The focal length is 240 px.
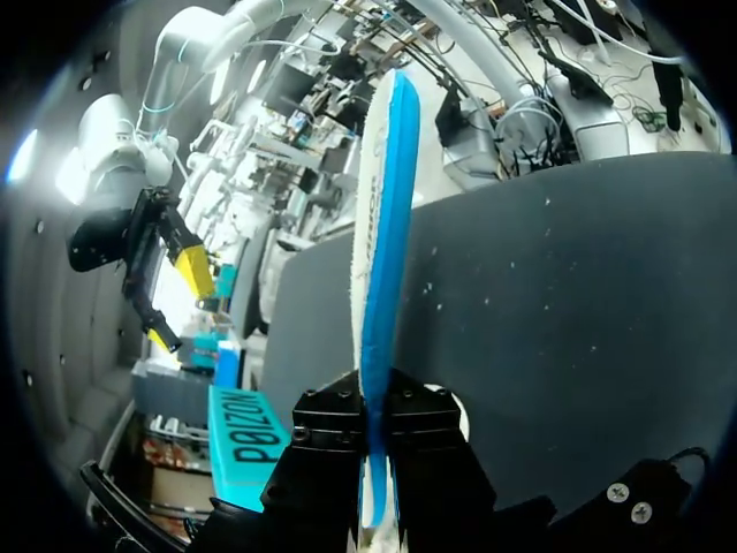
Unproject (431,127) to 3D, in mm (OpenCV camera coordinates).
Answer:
(419, -1167, 1521)

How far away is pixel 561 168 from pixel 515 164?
0.81 m

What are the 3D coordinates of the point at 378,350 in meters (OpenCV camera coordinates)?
(0.001, 0.021, 0.074)

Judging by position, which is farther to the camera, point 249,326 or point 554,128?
point 249,326

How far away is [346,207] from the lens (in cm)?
204.1

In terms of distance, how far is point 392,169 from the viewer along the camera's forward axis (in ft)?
0.20

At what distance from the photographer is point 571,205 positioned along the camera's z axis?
137mm

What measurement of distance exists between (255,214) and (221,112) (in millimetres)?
2793

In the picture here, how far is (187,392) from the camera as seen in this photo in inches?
46.99

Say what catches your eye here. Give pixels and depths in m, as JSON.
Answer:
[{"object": "insole", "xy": [379, 230], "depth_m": 0.066}]

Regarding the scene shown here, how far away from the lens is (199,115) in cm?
292.4

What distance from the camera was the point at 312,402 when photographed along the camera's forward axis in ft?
0.24

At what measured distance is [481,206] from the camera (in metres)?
0.21

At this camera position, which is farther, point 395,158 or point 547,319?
point 547,319

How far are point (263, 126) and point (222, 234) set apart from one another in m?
3.01

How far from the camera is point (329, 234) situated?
2274 millimetres

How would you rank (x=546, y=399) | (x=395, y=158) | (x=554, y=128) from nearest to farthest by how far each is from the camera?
(x=395, y=158)
(x=546, y=399)
(x=554, y=128)

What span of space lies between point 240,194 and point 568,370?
4.12 metres
